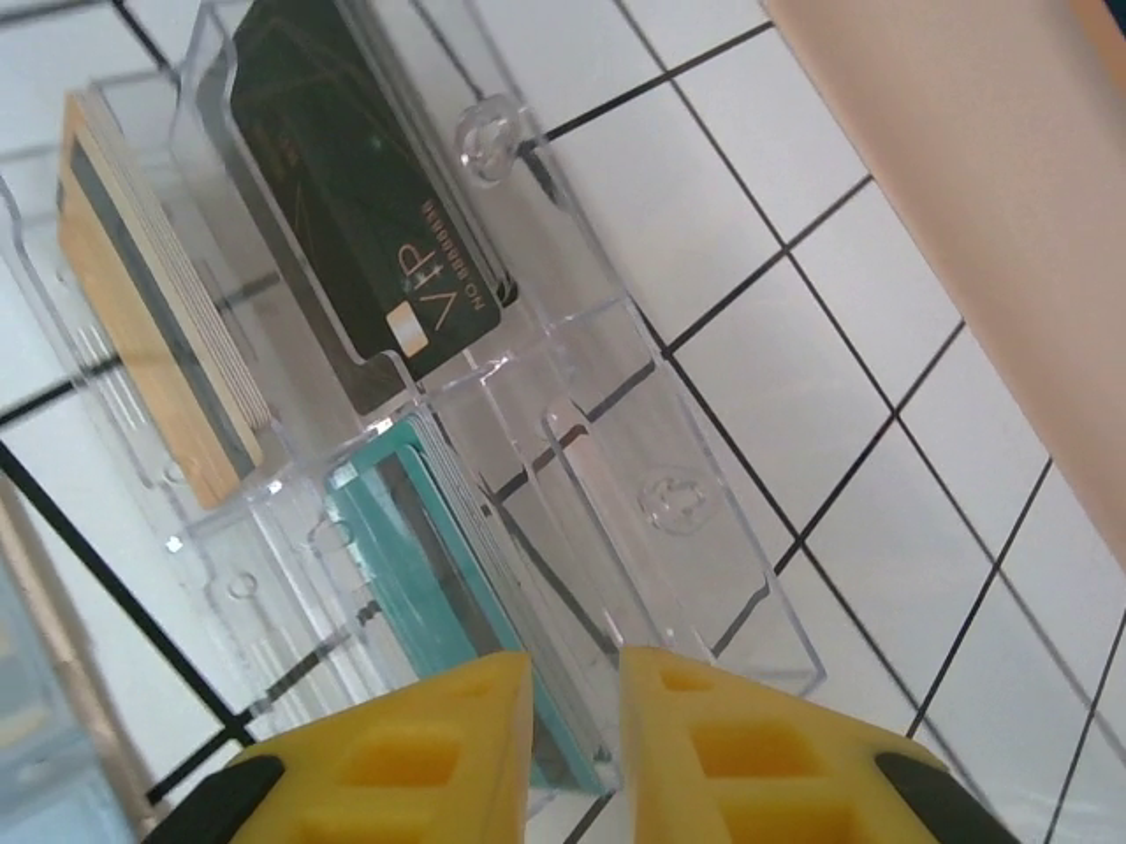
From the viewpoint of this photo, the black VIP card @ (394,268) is 15.1 cm away.
